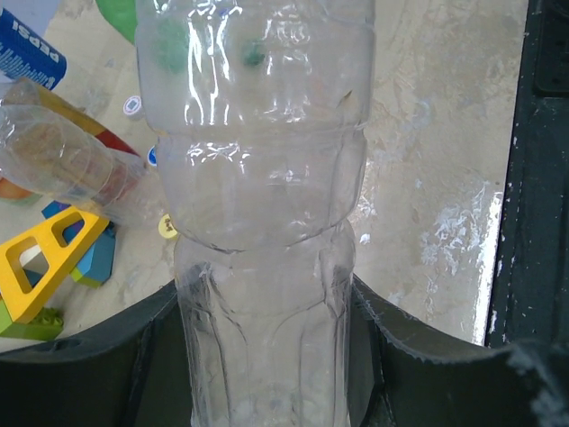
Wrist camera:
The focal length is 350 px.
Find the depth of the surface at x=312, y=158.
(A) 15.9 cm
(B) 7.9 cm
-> (B) 7.9 cm
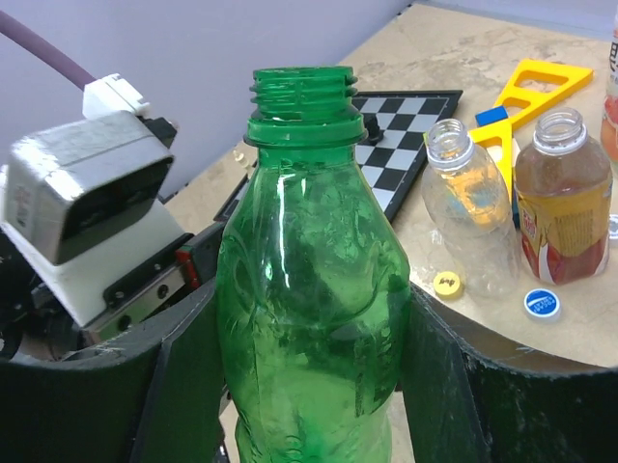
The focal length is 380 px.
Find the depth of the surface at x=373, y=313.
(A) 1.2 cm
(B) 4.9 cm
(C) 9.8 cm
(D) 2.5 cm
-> (C) 9.8 cm
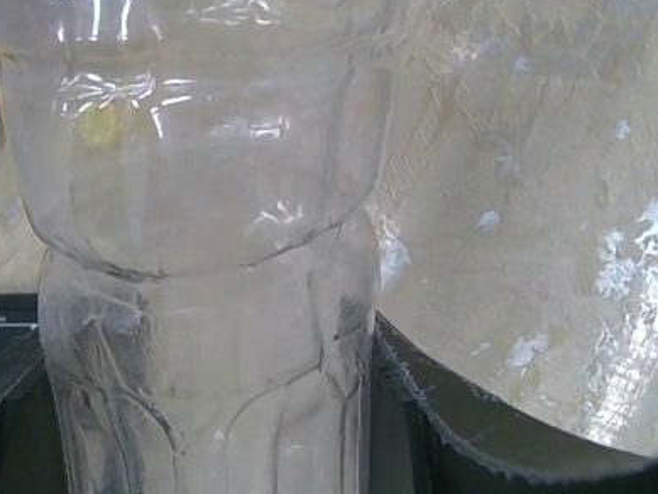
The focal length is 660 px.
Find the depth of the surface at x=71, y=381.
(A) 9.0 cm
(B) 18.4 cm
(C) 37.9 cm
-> (A) 9.0 cm
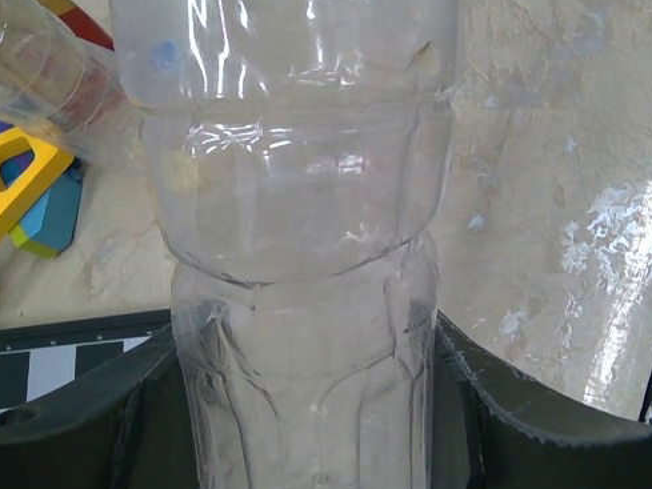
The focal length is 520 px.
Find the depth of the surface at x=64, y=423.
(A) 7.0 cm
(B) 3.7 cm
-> (A) 7.0 cm
